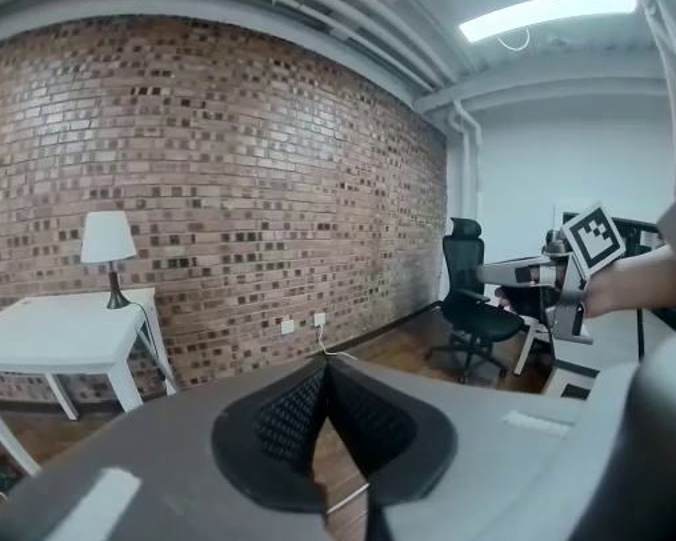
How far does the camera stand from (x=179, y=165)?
73.9cm

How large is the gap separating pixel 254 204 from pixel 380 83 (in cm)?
166.8

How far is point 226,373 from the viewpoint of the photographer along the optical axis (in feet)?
3.56

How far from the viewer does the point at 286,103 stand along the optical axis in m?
0.99

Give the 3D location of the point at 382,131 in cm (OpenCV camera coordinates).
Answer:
(40.1, -121.4, 151.7)

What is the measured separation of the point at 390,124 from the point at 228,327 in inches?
82.21

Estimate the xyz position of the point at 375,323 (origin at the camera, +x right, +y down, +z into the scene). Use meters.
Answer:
(0.359, 0.507, 1.896)

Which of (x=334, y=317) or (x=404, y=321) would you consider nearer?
(x=334, y=317)

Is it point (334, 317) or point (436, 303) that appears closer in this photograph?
point (334, 317)

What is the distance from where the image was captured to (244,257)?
41.41 inches

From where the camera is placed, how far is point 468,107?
154.5 cm

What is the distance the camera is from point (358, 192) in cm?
147.3

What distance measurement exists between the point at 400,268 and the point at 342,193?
1015 mm

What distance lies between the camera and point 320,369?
0.325 ft

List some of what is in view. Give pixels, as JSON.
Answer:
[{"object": "handle", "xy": [347, 497]}]

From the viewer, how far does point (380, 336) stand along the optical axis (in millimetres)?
1962

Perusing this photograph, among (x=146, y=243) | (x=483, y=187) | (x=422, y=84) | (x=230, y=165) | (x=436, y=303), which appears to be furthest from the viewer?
(x=436, y=303)

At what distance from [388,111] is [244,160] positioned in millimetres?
1454
